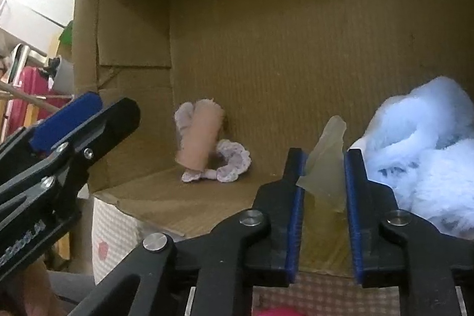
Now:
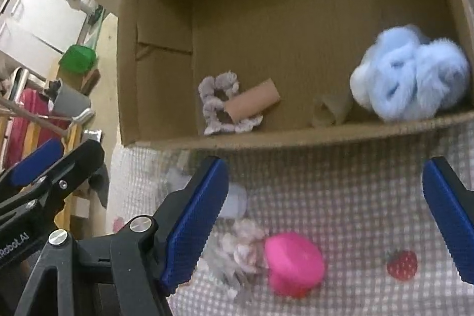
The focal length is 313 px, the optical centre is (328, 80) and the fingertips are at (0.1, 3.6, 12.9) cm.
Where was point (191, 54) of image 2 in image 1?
[169, 68]
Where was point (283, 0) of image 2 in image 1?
[281, 8]
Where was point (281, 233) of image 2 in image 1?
[272, 307]
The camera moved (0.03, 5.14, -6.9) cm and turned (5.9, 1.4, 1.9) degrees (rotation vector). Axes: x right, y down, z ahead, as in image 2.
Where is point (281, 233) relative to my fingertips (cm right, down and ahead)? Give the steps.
Same point in image 1: (272, 307)
Lens distortion: too large to triangulate
Estimated depth ≈ 20.7 cm
Right of the camera ≈ -3.4 cm
Down from the camera ≈ 11.2 cm
From the fingertips = (right, down, depth) - fingertips = (-3.4, 11.2, 20.7) - (0.1, 3.6, 12.9) = (-3.5, 7.6, 7.8) cm
Would the fingertips close on that exact spot? no
